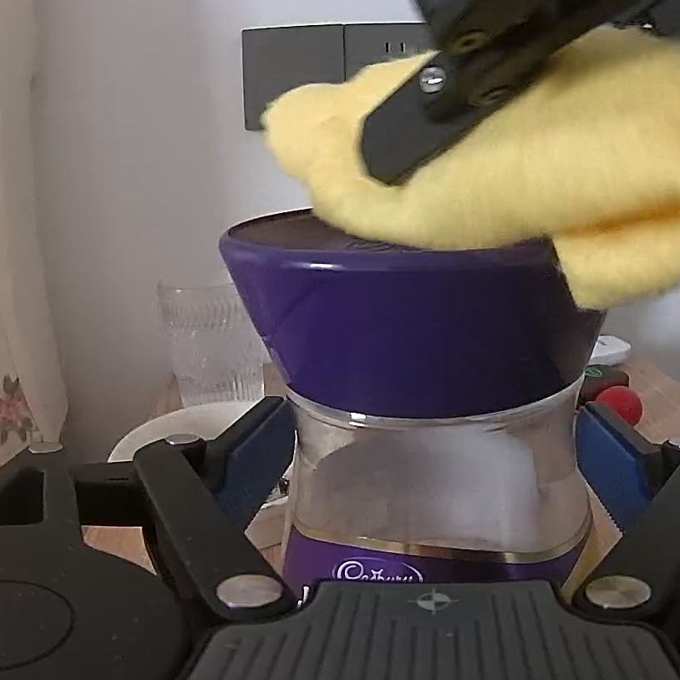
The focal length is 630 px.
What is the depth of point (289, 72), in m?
0.498
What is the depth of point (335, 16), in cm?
50.0
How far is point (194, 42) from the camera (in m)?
0.479
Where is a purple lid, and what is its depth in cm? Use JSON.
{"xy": [367, 327], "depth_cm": 11.2}
